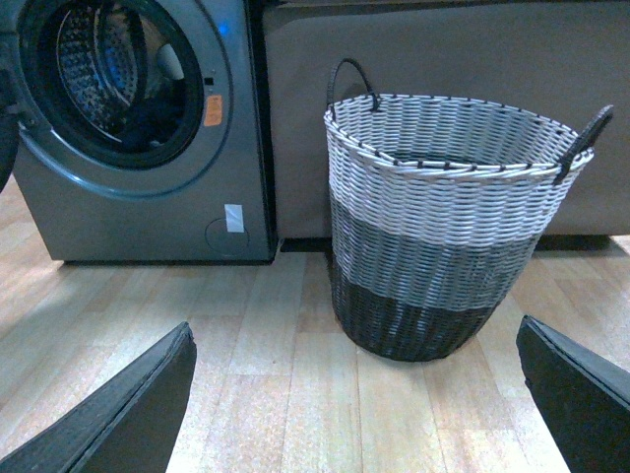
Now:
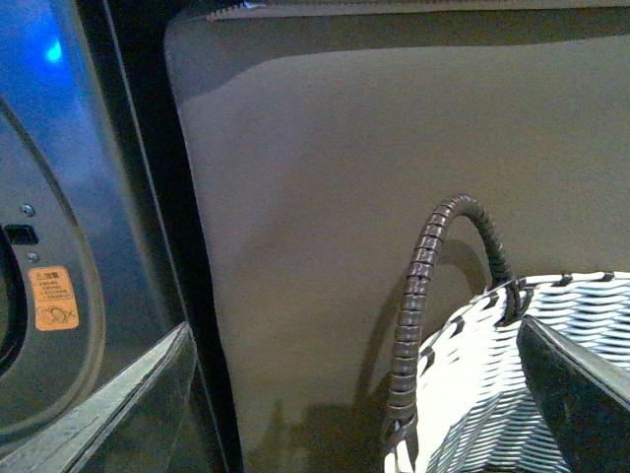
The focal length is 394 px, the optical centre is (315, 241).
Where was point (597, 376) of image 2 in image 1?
on the gripper
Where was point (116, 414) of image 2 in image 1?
on the gripper
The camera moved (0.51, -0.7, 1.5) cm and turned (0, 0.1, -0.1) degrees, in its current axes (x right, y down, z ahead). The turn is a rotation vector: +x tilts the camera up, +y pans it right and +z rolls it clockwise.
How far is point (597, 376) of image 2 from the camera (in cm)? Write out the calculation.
Same point in image 1: it moves with the camera, so can't triangulate
Depth ≈ 7.3 cm
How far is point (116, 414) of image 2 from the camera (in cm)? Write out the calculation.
Same point in image 1: it moves with the camera, so can't triangulate
Depth ≈ 7.2 cm
